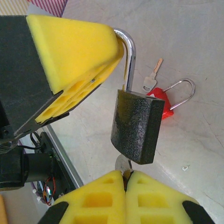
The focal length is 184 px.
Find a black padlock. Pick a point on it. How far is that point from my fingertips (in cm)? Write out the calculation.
Where the fingertips would meet: at (124, 181), depth ≈ 9.3 cm
Black padlock: at (136, 122), depth ≈ 8.4 cm
Ahead = object depth − fingertip depth = 8.4 − 9.3 = -0.9 cm
Right of the fingertips ≈ 0.5 cm
Down from the fingertips ≈ -3.1 cm
Straight-line distance = √(ahead² + right² + down²) = √((-0.9)² + 0.5² + (-3.1)²) = 3.3 cm
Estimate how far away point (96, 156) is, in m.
0.338
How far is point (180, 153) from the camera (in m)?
0.229
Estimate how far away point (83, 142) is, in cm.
37.1
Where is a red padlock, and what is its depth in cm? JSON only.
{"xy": [168, 106], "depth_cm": 24.0}
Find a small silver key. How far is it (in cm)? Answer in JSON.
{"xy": [151, 80], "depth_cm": 27.4}
